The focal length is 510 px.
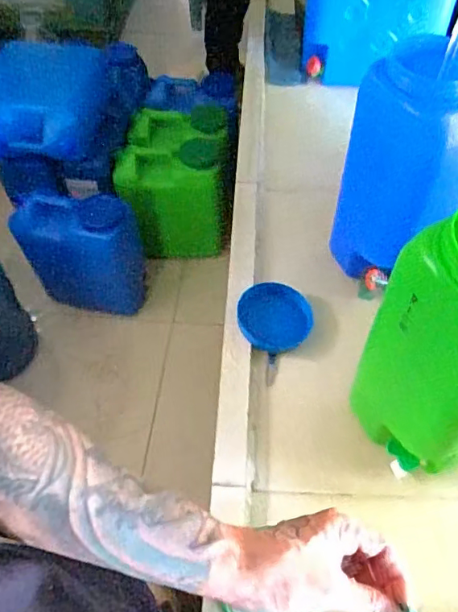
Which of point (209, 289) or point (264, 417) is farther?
point (209, 289)

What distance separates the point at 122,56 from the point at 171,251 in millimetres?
674

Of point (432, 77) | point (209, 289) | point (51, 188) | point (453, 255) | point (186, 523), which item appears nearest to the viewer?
point (186, 523)

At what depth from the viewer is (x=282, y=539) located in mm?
382

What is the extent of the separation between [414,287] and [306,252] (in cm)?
54.8

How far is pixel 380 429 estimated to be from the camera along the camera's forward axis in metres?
0.706

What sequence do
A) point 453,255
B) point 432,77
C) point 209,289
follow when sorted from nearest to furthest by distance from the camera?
point 453,255 < point 432,77 < point 209,289

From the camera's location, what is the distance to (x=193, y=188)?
1.640 meters

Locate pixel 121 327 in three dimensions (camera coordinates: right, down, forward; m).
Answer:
(-0.349, 0.066, 1.708)

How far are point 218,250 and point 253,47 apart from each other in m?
0.687

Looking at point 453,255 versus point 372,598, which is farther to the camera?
point 453,255

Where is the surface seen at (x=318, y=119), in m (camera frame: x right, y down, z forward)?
(0.211, -0.442, 1.170)

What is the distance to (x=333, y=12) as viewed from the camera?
128.0 cm

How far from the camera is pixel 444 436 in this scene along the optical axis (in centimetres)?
58.5

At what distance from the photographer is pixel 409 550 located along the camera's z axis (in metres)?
0.761

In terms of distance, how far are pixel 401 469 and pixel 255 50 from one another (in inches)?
55.13

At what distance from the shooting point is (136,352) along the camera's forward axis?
168.7 centimetres

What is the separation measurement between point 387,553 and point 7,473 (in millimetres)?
276

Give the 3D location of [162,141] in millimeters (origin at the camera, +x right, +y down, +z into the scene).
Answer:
(-210, -527, 1607)

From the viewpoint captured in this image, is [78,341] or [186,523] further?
[78,341]

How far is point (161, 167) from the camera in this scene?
160.5 centimetres

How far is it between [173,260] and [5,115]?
2.232 feet

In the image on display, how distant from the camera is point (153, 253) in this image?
5.916 ft
